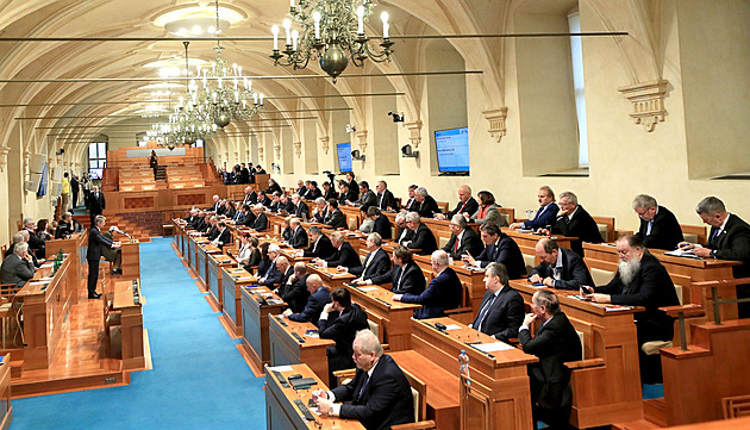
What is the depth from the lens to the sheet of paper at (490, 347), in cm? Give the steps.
Edge pixels: (471, 345), (514, 348)
Actual size across the line of sight ≈ 30.0 cm
Size in pixels = sqrt((514 - 471)^2 + (348 - 345)^2) = 43 px
Focal length ≈ 620 px
Depth = focal length * actual size / size in pixels = 620 * 30.0 / 43 = 432.6 cm
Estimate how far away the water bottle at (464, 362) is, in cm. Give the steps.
Edge pixels: (463, 349), (465, 378)
Actual size across the line of sight ≈ 18.9 cm
Size in pixels = sqrt((465 - 463)^2 + (378 - 349)^2) = 29 px
Depth = focal length * actual size / size in pixels = 620 * 18.9 / 29 = 404.1 cm
